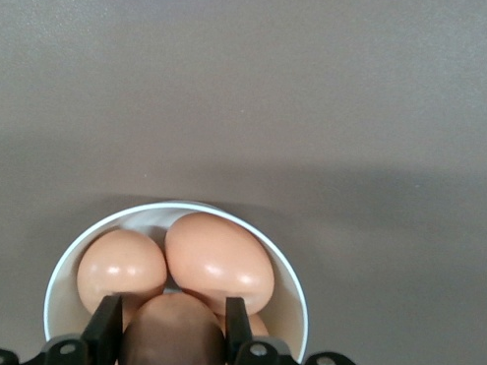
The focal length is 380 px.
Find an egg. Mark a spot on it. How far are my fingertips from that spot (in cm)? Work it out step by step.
Where the fingertips would meet: at (175, 318), depth ~ 16.4 cm
Egg: at (218, 262), depth ~ 16.6 cm
Forward = object depth - fingertip depth = 16.6 - 16.4 = 0.2 cm
Right of the fingertips ~ 1.9 cm
Down from the fingertips ~ -2.4 cm
Straight-line distance = sqrt(forward**2 + right**2 + down**2) = sqrt(0.2**2 + 1.9**2 + (-2.4)**2) = 3.1 cm
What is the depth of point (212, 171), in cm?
20.3
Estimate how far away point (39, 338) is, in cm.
22.5
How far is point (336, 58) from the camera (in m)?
0.190
